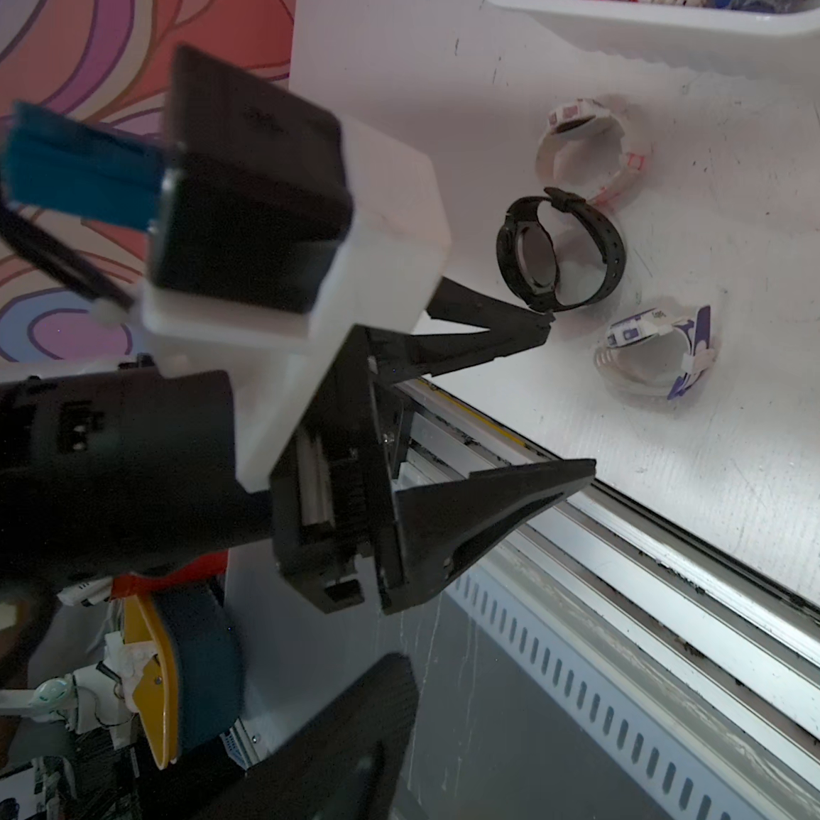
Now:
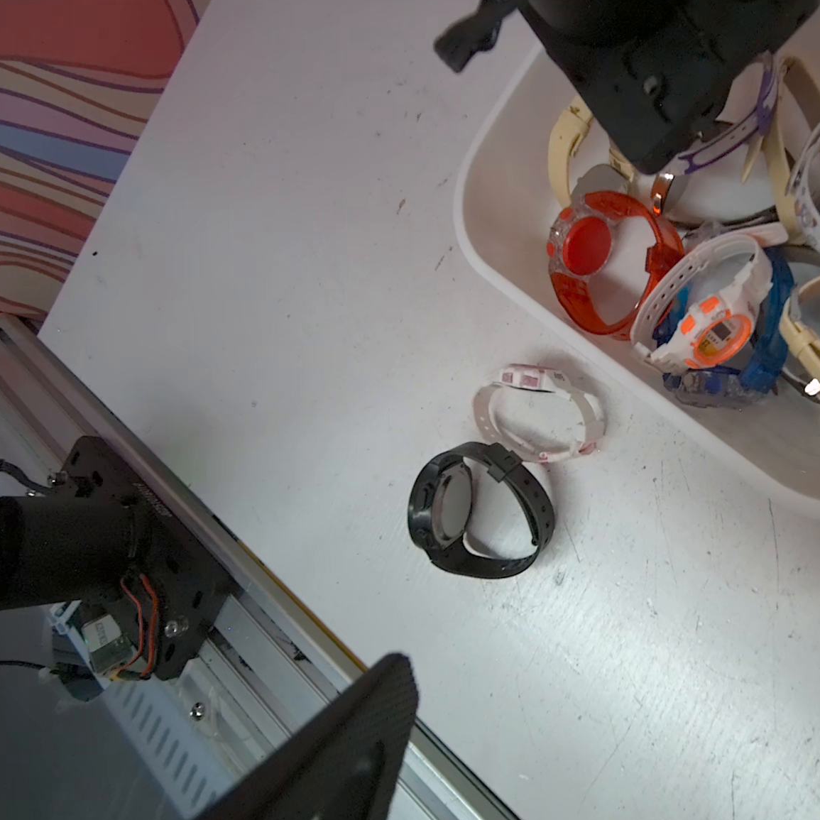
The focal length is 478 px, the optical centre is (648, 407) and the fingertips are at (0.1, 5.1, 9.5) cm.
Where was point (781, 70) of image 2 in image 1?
out of view
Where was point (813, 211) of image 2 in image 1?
out of view
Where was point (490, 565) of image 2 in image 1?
[578, 305]
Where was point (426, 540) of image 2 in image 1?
[521, 289]
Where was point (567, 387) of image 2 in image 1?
[606, 110]
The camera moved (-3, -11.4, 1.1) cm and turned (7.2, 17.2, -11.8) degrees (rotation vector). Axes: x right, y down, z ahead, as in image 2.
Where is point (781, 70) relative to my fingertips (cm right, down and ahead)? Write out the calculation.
Same point in image 1: out of view, so can't triangulate
Depth by eye ≈ 21.4 cm
Right of the camera ≈ 6.0 cm
Down from the camera ≈ -14.1 cm
Offset = (right, down, depth) − fingertips = (6.0, -14.1, 21.4) − (0.1, 5.1, 9.5) = (5.9, -19.2, 11.9) cm
Is that point where the fingertips would close? no
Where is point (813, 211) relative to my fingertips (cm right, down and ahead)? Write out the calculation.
Same point in image 1: out of view, so can't triangulate
Depth by eye ≈ 19.4 cm
Right of the camera ≈ 6.8 cm
Down from the camera ≈ -7.4 cm
Offset = (right, down, depth) − fingertips = (6.8, -7.4, 19.4) − (0.1, 5.1, 9.5) = (6.7, -12.5, 9.9) cm
Is that point where the fingertips would close? no
